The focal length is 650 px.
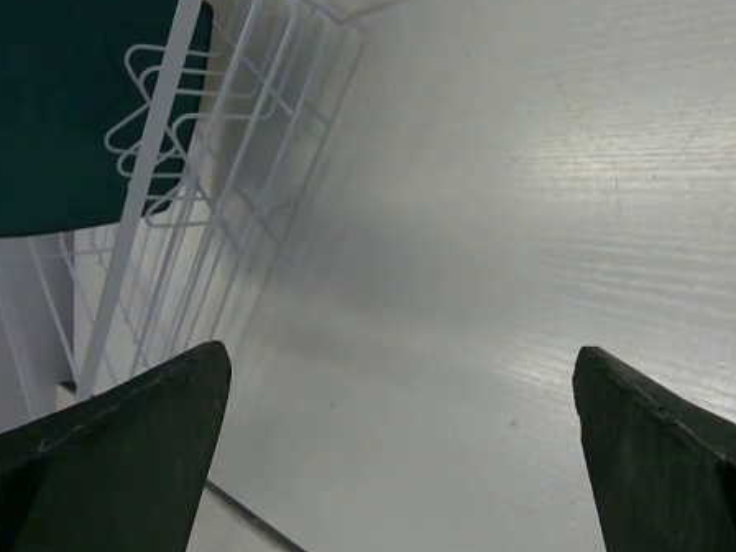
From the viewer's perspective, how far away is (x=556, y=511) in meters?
0.285

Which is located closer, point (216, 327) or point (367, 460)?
point (367, 460)

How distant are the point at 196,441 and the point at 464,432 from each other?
219 millimetres

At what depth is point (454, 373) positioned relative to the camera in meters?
0.333

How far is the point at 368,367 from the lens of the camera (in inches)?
15.26

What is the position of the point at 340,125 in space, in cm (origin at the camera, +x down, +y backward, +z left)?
(-9.3, -40.3, 1.6)

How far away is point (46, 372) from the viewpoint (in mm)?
891

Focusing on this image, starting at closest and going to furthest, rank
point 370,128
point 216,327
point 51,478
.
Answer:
point 51,478, point 370,128, point 216,327

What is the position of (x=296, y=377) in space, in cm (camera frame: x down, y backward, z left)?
(6.9, -44.9, 4.8)

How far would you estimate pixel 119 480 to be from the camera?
0.100 meters

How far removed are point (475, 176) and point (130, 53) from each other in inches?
9.65

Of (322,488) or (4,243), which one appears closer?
(322,488)

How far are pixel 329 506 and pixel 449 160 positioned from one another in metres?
0.240

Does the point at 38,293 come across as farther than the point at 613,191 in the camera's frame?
Yes

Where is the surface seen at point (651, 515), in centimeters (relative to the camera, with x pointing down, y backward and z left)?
(3.6, -9.3, -4.3)

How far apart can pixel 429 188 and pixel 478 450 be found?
0.139 metres

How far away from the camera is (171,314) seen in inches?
23.86

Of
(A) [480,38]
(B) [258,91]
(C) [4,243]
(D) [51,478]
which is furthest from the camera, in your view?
(C) [4,243]

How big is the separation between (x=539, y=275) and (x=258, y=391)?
270 millimetres

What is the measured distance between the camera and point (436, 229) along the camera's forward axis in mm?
341

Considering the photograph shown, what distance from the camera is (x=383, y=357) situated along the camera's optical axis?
37.6cm

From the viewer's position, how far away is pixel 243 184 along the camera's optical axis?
0.497 meters

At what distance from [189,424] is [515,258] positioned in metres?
0.205
